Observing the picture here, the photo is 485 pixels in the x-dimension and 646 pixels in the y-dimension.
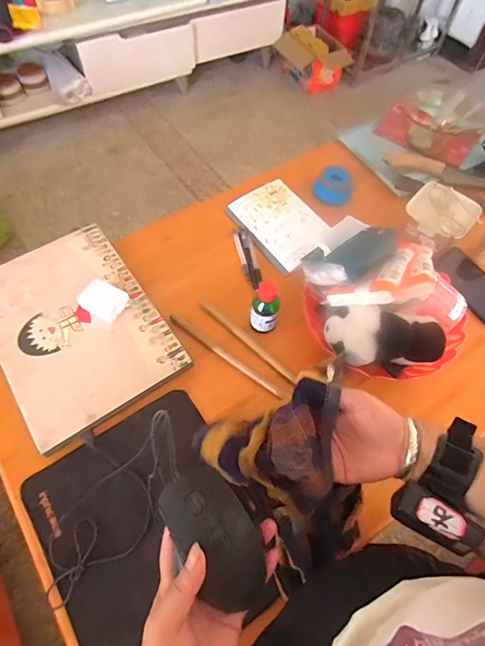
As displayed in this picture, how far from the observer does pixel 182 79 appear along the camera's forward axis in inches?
79.25

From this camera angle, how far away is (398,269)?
54.7cm

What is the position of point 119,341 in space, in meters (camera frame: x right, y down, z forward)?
(-0.188, 0.028, 0.604)

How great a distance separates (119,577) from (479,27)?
2865mm

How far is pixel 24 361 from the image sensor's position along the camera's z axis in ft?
1.910

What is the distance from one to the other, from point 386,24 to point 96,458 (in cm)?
256.0

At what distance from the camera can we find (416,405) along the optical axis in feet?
2.277

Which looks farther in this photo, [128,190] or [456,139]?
[128,190]

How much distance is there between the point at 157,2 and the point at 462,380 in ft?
6.732

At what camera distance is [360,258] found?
560 mm

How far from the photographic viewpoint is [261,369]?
0.611 meters

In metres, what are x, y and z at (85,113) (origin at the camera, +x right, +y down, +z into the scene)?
(-0.762, -1.019, 1.926)

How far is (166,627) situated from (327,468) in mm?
183

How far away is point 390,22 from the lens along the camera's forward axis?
2108mm

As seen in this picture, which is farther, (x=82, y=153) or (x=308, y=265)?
(x=82, y=153)

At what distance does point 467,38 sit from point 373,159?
202.9 cm

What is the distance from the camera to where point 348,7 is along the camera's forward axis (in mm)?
2242

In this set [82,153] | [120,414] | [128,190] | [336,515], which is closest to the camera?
[336,515]

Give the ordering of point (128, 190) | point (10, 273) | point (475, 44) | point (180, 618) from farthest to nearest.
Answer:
point (475, 44) > point (128, 190) > point (10, 273) > point (180, 618)

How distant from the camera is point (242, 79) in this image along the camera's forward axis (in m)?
2.117

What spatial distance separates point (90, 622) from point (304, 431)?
35.2 centimetres

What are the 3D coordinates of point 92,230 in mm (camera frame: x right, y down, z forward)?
(-268, -165, 707)

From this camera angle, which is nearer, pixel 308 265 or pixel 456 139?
pixel 308 265
